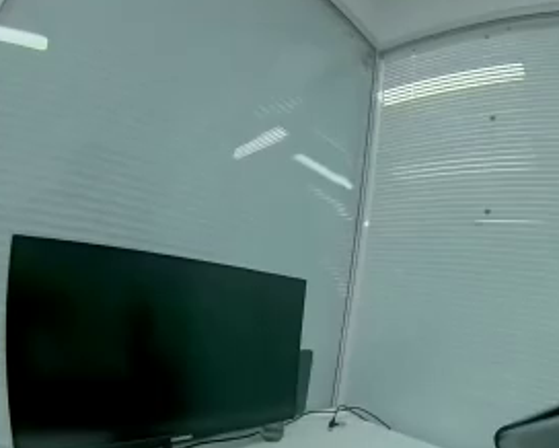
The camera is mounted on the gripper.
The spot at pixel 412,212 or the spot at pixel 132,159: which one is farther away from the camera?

The farther one is the spot at pixel 412,212.

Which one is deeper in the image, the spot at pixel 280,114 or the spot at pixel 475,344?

My answer is the spot at pixel 280,114.

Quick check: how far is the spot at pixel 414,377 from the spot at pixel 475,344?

Roughly 0.249 m in a straight line.

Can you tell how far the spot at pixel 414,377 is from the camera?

Roughly 0.913 m from the viewpoint.

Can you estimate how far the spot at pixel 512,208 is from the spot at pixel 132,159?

Roughly 1.063 m in a straight line.

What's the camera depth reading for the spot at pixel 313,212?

1.098 m or so.

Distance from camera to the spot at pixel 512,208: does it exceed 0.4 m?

yep

